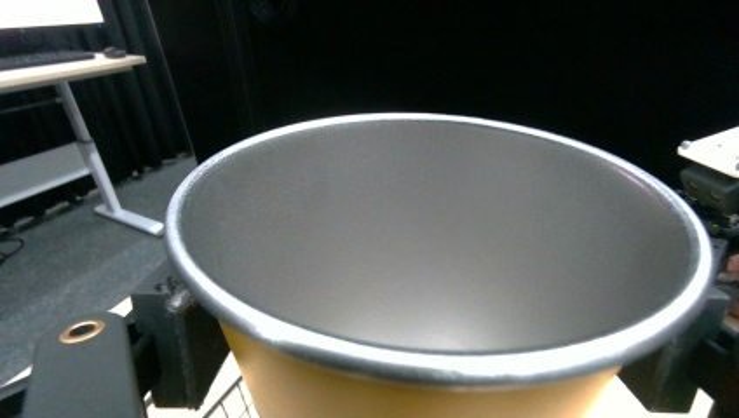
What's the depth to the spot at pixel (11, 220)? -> Maybe 1.9 meters.
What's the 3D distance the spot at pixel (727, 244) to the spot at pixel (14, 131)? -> 2.3 meters or so.
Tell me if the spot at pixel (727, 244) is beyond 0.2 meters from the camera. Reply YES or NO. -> YES
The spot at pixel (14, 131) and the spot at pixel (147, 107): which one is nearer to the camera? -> The nearer one is the spot at pixel (14, 131).
